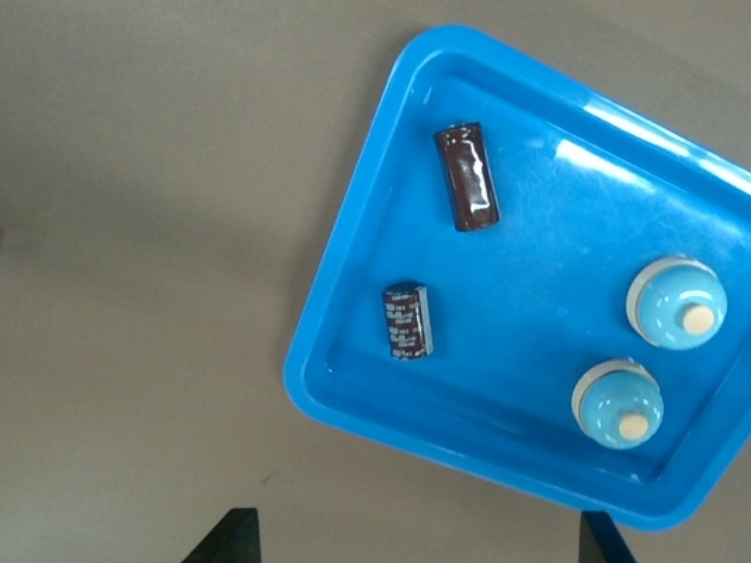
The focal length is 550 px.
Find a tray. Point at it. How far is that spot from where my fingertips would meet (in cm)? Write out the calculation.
Where the fingertips would meet: pixel (419, 540), depth ≈ 16.4 cm
Tray: pixel (343, 399), depth ≈ 38.1 cm
Forward = object depth - fingertip depth = 38.1 - 16.4 = 21.7 cm
Right of the fingertips ≈ -6.7 cm
Down from the fingertips ≈ -1.7 cm
Distance = sqrt(forward^2 + right^2 + down^2) = sqrt(21.7^2 + (-6.7)^2 + (-1.7)^2) = 22.8 cm
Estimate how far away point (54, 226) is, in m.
0.35
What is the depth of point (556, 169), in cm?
35.2
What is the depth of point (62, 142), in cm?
33.0
